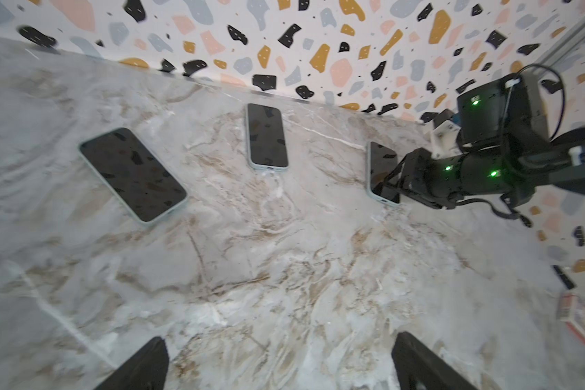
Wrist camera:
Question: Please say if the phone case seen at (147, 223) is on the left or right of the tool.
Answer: Left.

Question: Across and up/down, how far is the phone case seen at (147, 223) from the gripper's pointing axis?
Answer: Left by 16.6 cm, down by 5.1 cm.

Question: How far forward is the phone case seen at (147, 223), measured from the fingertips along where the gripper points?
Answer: Around 20.4 cm.

